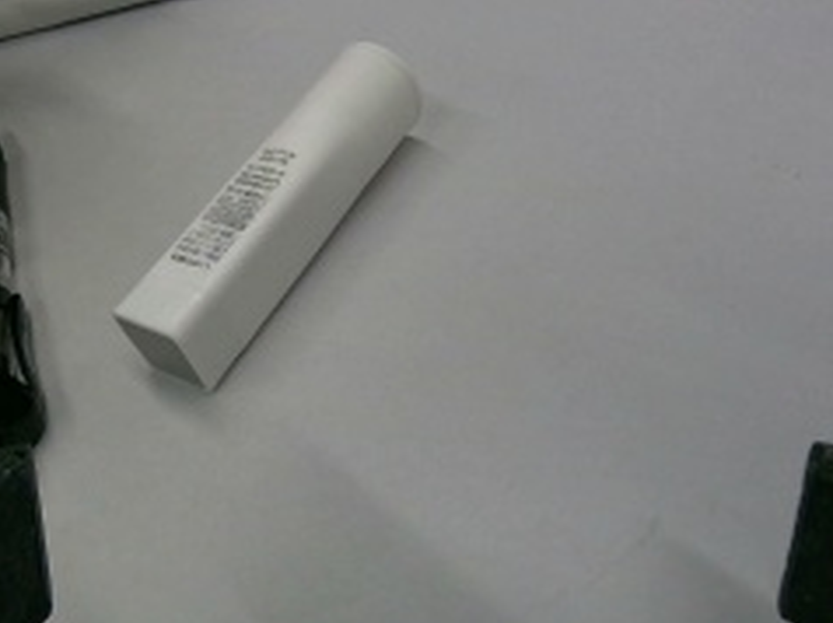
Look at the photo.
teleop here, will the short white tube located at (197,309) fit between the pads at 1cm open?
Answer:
No.
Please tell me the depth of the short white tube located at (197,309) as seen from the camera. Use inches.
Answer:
5.8in.
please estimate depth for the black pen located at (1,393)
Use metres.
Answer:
0.162m.
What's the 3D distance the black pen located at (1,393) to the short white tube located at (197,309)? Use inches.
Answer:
1.9in.
